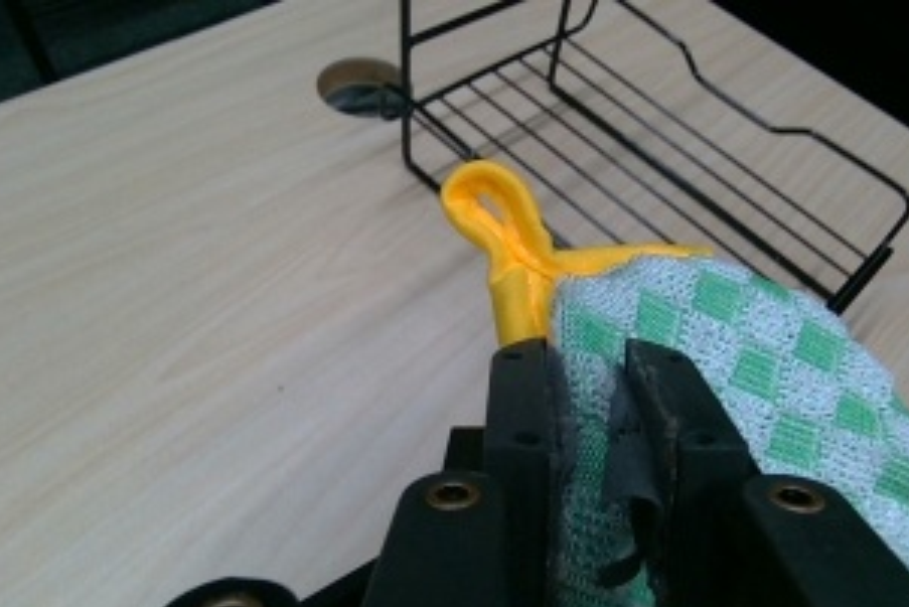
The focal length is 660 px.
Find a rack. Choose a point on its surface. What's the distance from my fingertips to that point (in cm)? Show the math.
Where the fingertips would meet: at (587, 406), depth ~ 11.4 cm
Rack: at (650, 158), depth ~ 35.1 cm
Forward = object depth - fingertip depth = 35.1 - 11.4 = 23.7 cm
Right of the fingertips ~ 5.4 cm
Down from the fingertips ~ -11.7 cm
Distance = sqrt(forward**2 + right**2 + down**2) = sqrt(23.7**2 + 5.4**2 + (-11.7)**2) = 27.0 cm
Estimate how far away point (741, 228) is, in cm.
33.2
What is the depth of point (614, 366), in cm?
11.1
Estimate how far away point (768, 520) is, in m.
0.068
